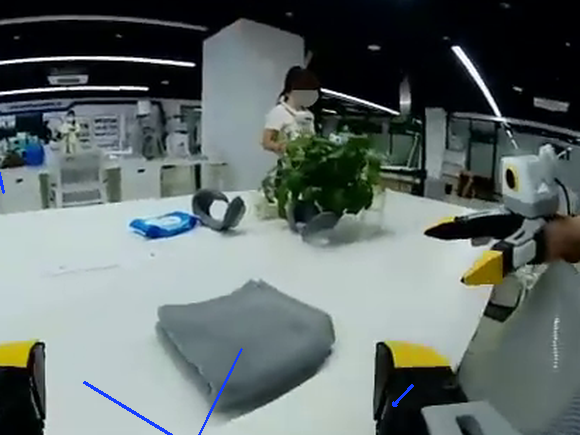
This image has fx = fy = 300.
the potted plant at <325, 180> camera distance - 0.85 meters
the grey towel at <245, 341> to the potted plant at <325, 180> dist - 0.61 meters
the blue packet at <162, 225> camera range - 0.74 meters
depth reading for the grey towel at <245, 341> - 0.32 meters
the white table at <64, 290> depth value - 0.39 meters
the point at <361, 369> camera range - 0.34 meters
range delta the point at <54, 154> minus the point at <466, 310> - 1.75 meters
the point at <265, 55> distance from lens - 3.49 meters
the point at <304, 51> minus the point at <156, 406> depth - 3.64 meters
